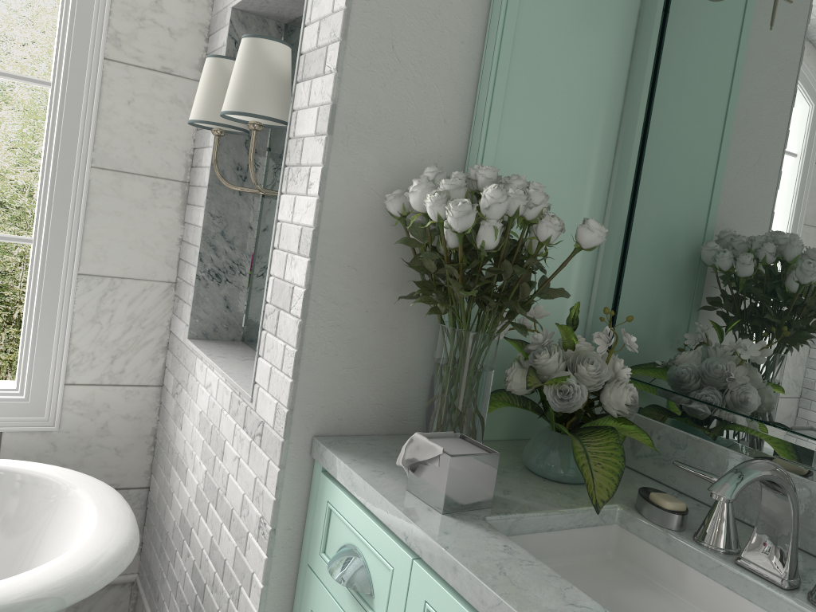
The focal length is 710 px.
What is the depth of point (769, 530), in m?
1.101
